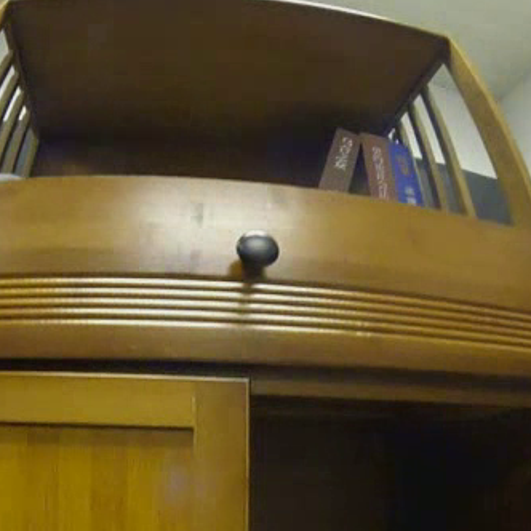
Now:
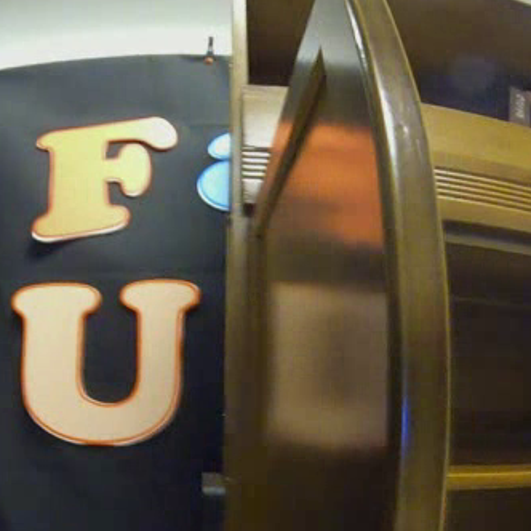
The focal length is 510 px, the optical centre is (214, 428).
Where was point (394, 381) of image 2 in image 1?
moved
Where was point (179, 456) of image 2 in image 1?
out of view
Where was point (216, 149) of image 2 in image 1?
hidden
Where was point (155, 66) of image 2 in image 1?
out of view
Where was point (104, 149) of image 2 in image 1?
out of view
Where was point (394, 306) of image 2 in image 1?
moved
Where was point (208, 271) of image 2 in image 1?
out of view
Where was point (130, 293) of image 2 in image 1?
out of view
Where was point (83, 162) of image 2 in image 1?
out of view
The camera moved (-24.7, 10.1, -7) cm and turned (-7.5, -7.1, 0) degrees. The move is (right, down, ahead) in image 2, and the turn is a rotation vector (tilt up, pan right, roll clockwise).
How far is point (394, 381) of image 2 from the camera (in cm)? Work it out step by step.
Same point in image 1: it moved, so can't triangulate
Depth ≈ 12.1 cm
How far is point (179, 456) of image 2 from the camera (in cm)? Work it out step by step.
Same point in image 1: out of view, so can't triangulate
Depth ≈ 84.7 cm
